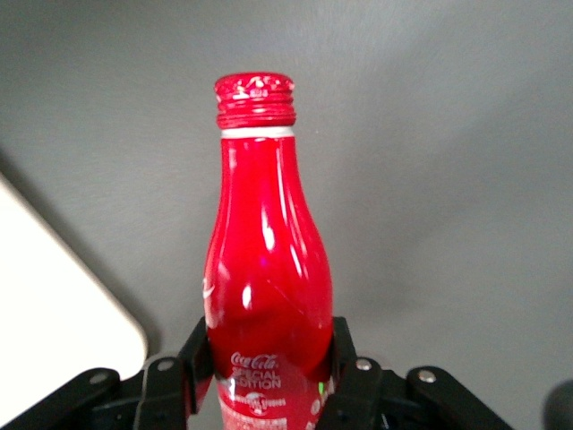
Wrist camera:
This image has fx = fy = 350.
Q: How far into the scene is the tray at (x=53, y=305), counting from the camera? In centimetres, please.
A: 27.0 centimetres
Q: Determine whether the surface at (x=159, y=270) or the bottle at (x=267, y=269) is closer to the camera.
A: the bottle at (x=267, y=269)
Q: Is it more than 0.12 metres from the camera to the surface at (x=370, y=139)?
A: yes
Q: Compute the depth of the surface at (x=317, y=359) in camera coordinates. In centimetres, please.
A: 12.0 centimetres
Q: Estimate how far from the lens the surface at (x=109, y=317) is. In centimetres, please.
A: 27.2 centimetres
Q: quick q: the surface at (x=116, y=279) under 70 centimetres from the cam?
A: yes
